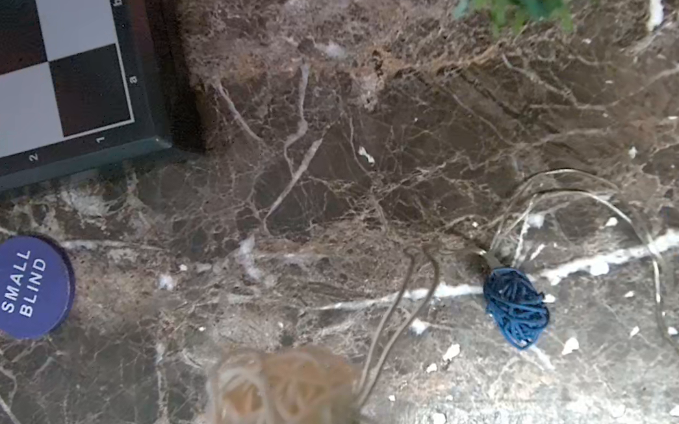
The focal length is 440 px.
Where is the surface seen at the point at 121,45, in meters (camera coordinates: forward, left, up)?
(0.203, 0.090, 0.066)

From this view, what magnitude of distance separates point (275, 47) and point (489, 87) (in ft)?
0.340

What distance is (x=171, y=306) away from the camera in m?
0.229

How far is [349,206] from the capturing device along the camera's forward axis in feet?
0.690

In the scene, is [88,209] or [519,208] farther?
[88,209]

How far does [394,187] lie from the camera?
0.675 feet

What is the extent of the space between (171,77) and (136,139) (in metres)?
0.033

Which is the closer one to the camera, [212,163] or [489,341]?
[489,341]

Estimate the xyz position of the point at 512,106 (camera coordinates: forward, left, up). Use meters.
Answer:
(0.194, -0.081, 0.046)

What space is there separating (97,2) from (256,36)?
2.55 inches

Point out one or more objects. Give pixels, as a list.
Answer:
- wire (389, 346)

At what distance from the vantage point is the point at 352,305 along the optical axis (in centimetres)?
20.9

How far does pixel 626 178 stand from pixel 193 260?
209 mm

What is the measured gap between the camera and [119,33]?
0.204m

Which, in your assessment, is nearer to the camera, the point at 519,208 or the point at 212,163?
the point at 519,208

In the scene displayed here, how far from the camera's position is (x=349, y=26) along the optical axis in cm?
21.2

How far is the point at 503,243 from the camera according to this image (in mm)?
194

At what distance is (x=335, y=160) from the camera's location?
0.696ft
